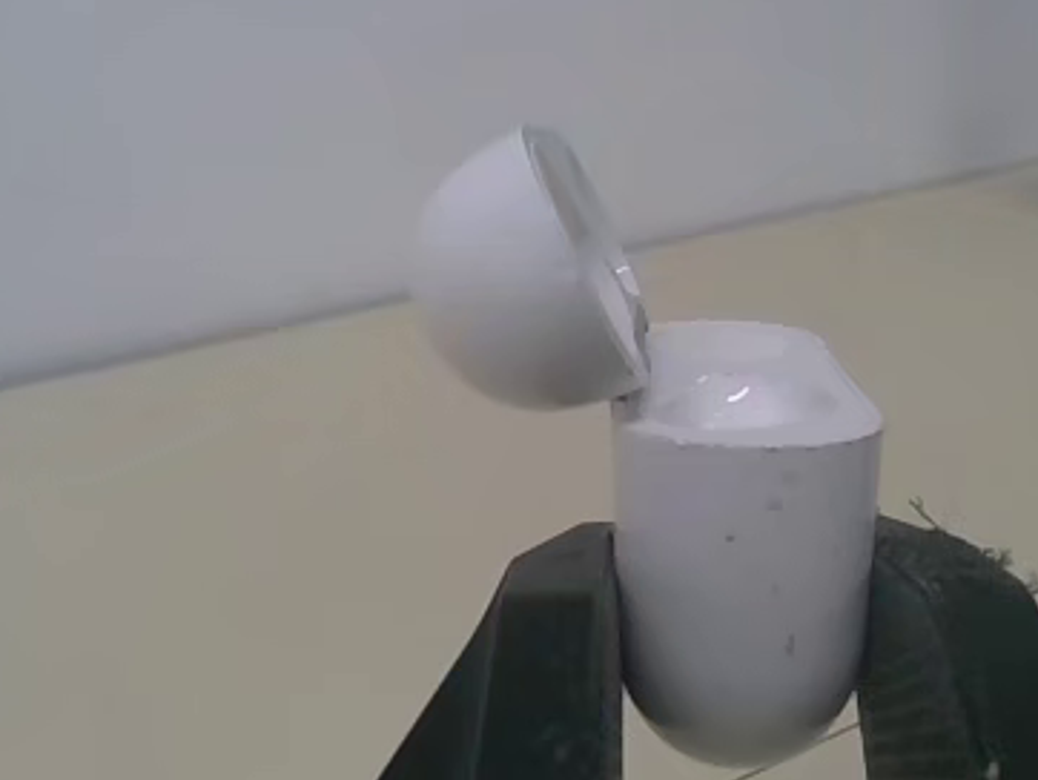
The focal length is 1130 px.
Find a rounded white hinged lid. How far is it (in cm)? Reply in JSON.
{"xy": [526, 291], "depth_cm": 7.7}
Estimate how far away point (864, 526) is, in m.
0.083
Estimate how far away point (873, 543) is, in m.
0.085
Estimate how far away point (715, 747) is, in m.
0.085
